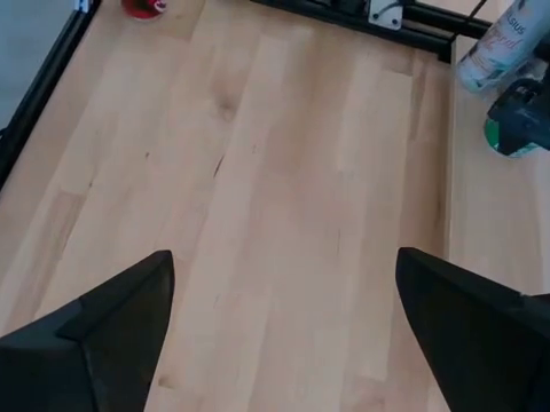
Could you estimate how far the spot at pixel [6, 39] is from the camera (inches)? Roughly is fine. The spot at pixel [6, 39] sits 54 inches from the camera.
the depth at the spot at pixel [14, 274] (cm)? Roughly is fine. Measured from the camera, the spot at pixel [14, 274] is 38 centimetres away.
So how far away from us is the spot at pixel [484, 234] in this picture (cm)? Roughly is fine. Relative to the camera, the spot at pixel [484, 234] sits at a depth of 45 centimetres.
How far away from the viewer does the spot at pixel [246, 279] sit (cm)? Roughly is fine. Along the camera's viewing axis, the spot at pixel [246, 279] is 42 centimetres out.
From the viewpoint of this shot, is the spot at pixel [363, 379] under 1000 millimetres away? Yep
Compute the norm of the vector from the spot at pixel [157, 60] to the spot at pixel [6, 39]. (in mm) The distance from the spot at pixel [157, 60] to the spot at pixel [6, 39] is 1322 millimetres.
